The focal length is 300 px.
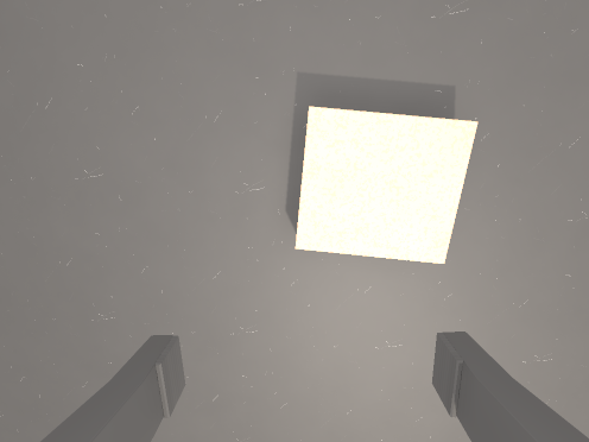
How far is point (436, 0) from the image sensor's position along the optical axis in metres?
0.30

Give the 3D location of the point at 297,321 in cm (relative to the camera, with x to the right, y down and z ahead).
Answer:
(0.4, 13.2, 39.6)

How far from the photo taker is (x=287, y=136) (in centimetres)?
33.6

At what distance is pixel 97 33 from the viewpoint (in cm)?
31.9

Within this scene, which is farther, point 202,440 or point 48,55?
point 202,440

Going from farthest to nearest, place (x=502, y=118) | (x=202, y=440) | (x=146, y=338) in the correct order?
(x=202, y=440) > (x=146, y=338) > (x=502, y=118)

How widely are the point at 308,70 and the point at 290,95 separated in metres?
0.03

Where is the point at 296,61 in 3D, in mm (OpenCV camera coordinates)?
(2, -167, 316)

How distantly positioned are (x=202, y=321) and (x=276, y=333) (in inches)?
3.92

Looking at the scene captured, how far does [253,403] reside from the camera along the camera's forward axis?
434 mm

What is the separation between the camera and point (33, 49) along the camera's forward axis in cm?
32.6

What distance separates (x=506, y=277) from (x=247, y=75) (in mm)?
383

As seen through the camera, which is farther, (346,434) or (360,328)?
(346,434)

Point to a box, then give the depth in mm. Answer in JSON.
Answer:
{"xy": [381, 183], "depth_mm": 296}

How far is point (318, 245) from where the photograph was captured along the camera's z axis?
316 mm

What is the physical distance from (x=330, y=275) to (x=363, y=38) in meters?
0.26

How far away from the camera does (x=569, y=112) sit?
0.32 meters

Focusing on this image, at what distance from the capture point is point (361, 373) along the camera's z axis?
0.41 m
